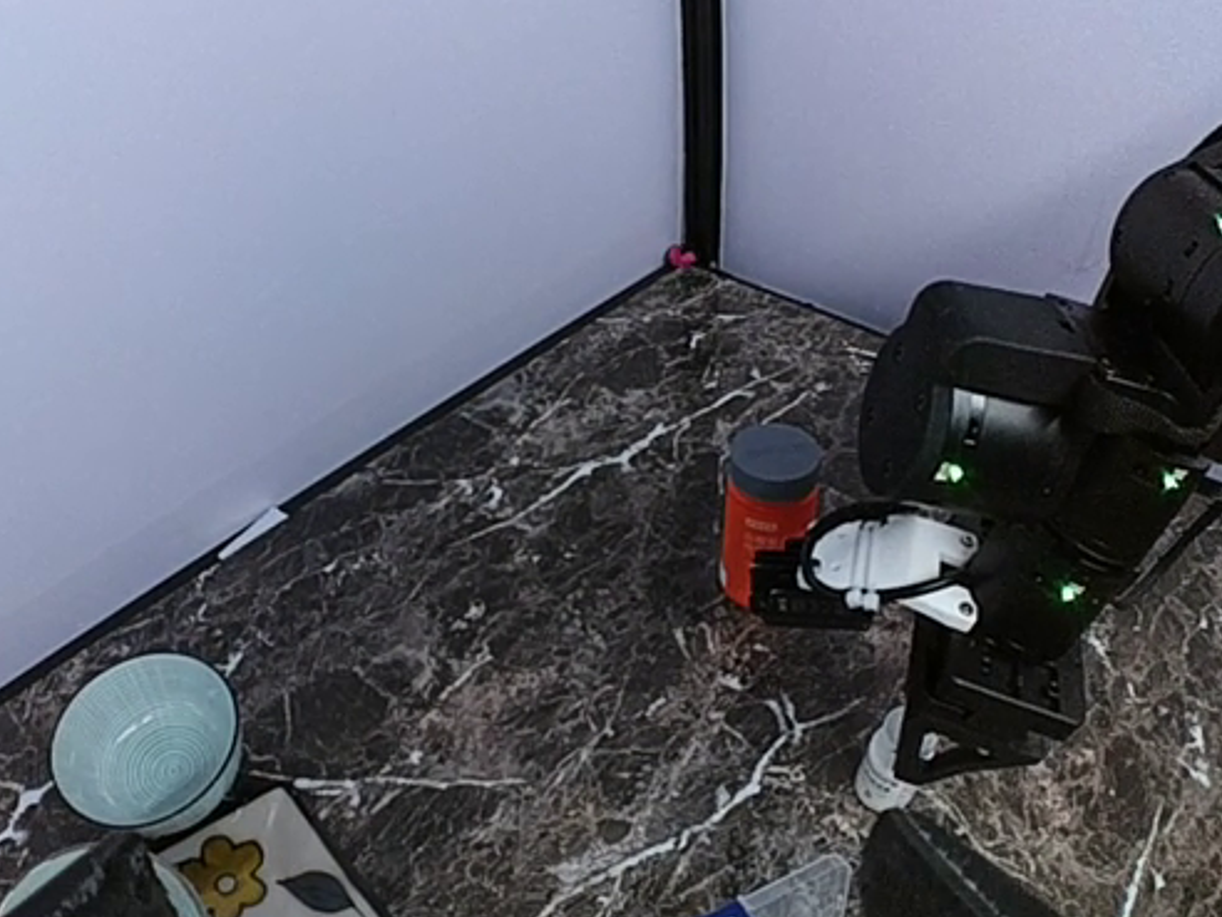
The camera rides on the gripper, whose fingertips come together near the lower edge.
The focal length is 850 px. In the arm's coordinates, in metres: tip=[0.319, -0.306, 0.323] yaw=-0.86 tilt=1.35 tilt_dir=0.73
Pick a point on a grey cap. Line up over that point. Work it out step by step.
Grey cap: pixel (773, 463)
Where the gripper would land: below the image
Gap right in the image ≈ 0.125 m
Gap up in the image ≈ 0.306 m
Image right, in the arm's axes = (cos(yaw), sin(yaw)) = (cos(-0.86), sin(-0.86)) = (0.652, -0.758)
Image up, in the arm's axes = (-sin(yaw), cos(yaw)) = (0.758, 0.652)
Move = gap right * image right + gap up * image up = 0.125 * (0.652, -0.758) + 0.306 * (0.758, 0.652) = (0.313, 0.105) m
Goal = tip + move = (0.319, -0.306) + (0.313, 0.105) = (0.632, -0.201) m
Length of the move = sqrt(0.313^2 + 0.105^2) = 0.330 m
Already lined up (within 0.02 m)? 0.330 >= 0.02, so no
